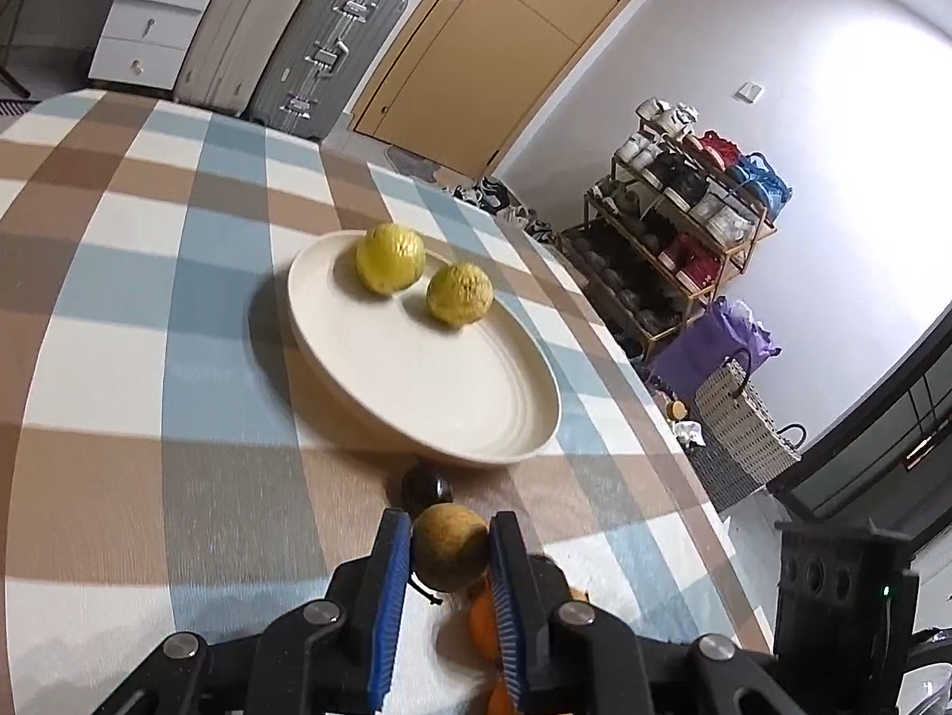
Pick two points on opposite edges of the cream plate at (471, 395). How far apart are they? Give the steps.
Real span ≈ 22.7 cm
Edges: (294, 261), (552, 435)
Span in pixels = √((552 - 294)² + (435 - 261)²) = 311 px
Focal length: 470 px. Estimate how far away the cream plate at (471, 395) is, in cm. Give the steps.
Depth = focal length · real span / span in pixels = 470 · 22.7 / 311 = 34.3 cm
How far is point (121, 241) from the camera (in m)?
0.251
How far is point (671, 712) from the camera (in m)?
0.063
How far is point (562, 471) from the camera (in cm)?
37.3
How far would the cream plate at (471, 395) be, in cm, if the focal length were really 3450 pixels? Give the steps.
Depth = focal length · real span / span in pixels = 3450 · 22.7 / 311 = 251.8 cm
